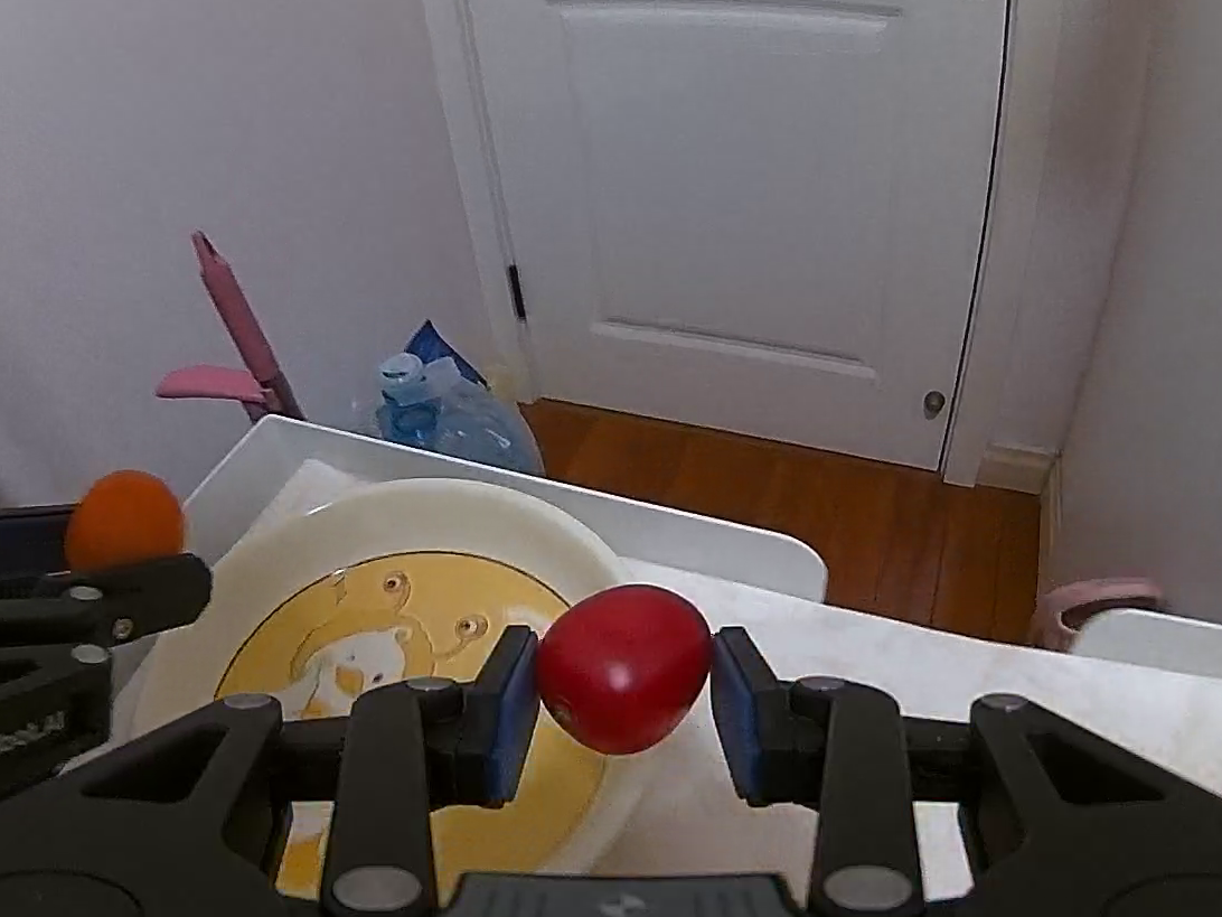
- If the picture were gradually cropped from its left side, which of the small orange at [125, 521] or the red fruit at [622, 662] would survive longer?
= the red fruit
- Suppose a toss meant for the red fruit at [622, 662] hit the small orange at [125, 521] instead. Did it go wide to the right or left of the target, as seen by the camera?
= left
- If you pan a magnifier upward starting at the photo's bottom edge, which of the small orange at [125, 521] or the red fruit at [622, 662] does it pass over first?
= the red fruit
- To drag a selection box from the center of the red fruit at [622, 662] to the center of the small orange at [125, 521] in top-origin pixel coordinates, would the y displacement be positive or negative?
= negative
